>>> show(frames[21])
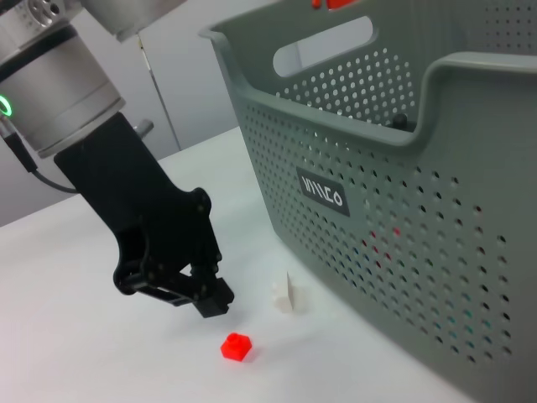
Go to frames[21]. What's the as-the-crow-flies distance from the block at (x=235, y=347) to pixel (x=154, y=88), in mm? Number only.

534

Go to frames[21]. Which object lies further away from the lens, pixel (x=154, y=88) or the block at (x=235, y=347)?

pixel (x=154, y=88)

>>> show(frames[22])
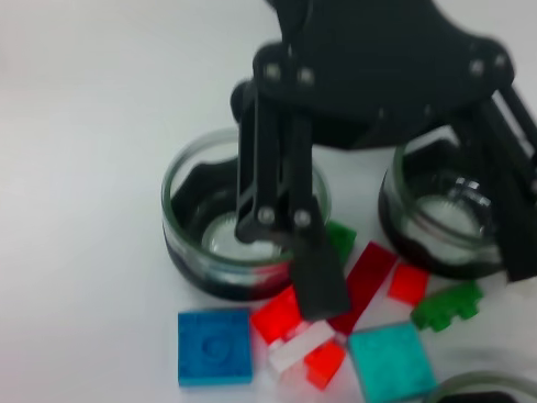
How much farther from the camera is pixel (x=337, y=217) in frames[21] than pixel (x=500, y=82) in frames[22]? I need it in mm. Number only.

107

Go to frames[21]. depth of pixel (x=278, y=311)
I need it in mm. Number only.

383

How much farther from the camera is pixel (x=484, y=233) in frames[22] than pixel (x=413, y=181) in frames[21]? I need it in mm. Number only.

112

